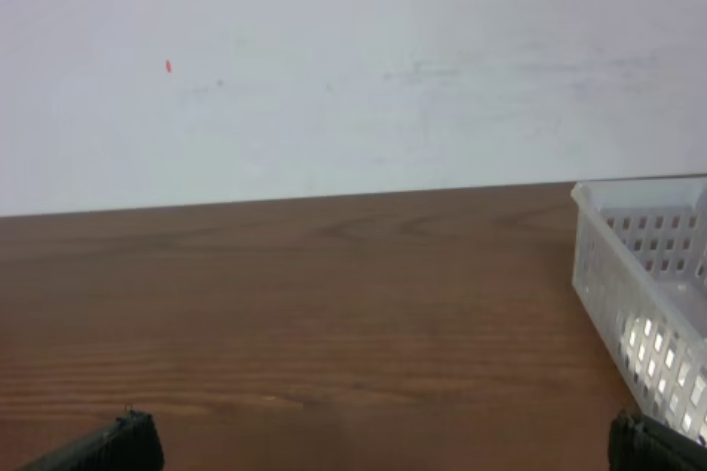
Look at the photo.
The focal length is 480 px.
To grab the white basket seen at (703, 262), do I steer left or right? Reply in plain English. Right!
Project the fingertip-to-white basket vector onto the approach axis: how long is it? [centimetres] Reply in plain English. Looks like 29.4 cm.
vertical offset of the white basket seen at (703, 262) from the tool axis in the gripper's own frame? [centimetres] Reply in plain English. Shift 10.0 cm down.
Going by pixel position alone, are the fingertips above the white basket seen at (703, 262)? No.
